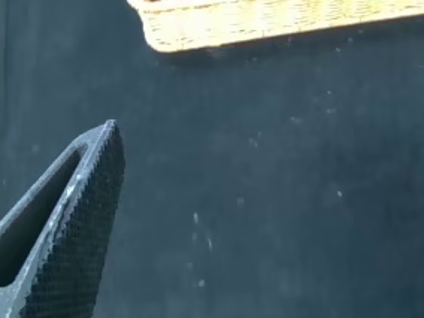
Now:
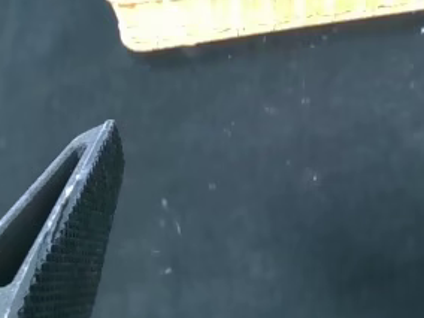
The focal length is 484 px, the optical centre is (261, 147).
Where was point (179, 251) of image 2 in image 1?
[210, 264]
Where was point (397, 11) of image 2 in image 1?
out of view
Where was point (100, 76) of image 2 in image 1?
[127, 78]
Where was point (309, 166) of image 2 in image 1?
[333, 180]
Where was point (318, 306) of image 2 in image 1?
out of view
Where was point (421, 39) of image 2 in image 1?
out of view
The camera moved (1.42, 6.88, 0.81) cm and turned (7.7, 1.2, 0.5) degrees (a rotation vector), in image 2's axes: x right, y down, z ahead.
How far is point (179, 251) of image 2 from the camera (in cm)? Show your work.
In image 1: (210, 264)
Lens distortion: small
With the camera's turn undone = (210, 264) rotated by (-7.7, -1.2, -0.5) degrees = (199, 337)
Disparity in y = 337 - 251 = 86 px
Pixels from centre = 337 - 147 = 190 px
Depth = (focal length × move down - pixels from centre × move ahead) / disparity = (484 × 6.88 - 190 × 0.81) / 86 = (3329.92 - 153.9) / 86 = 3176.02 / 86 = 36.9 cm
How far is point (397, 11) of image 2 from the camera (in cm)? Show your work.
In image 1: out of view, so can't triangulate
Depth ≈ 50.3 cm
